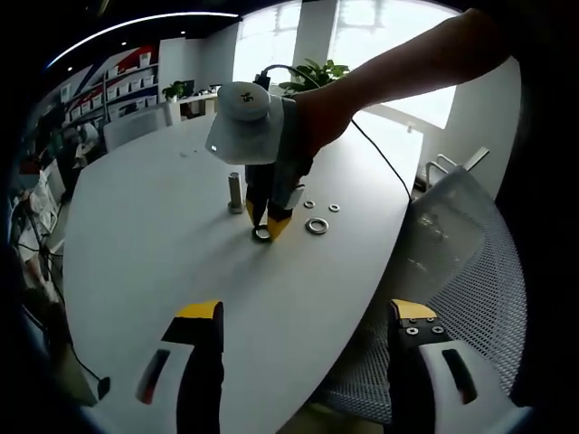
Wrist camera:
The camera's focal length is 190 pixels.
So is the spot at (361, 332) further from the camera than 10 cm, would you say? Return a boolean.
True

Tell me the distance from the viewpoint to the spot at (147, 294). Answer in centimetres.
17.5

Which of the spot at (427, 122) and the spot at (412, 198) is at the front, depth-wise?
spot at (412, 198)

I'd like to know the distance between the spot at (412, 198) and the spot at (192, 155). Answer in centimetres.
61.8

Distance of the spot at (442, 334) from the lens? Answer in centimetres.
6.0

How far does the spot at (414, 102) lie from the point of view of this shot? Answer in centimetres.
176.5

